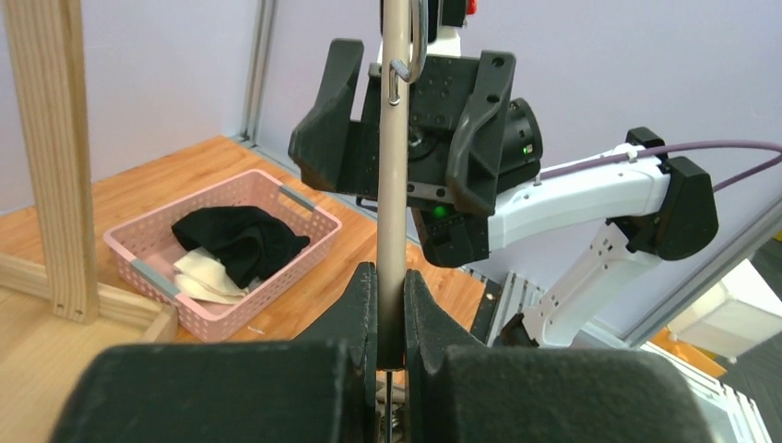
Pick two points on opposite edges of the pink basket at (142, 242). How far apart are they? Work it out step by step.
Physical span: about 21.9 cm
Edge pixels: (187, 197), (273, 300)
Apparent span = sqrt((273 - 187)^2 + (300 - 197)^2) = 134 px
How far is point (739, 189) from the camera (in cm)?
65.4
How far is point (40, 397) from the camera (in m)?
0.428
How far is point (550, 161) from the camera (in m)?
0.769
